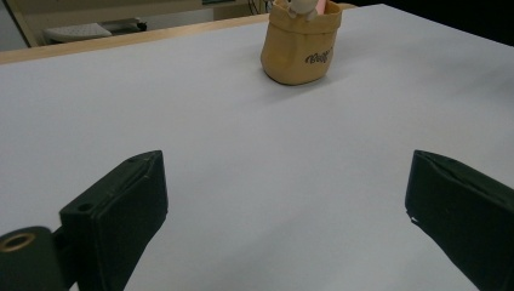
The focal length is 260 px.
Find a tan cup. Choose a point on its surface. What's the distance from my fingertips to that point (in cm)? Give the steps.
Where the fingertips would meet: pixel (279, 163), depth ≈ 11.4 cm
Tan cup: pixel (297, 52), depth ≈ 27.8 cm
Ahead = object depth − fingertip depth = 27.8 − 11.4 = 16.4 cm
Right of the fingertips ≈ 3.3 cm
Down from the fingertips ≈ -10.6 cm
Total distance = √(ahead² + right² + down²) = √(16.4² + 3.3² + (-10.6)²) = 19.8 cm
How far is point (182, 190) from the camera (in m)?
0.19
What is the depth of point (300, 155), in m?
0.22
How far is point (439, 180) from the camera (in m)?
0.07
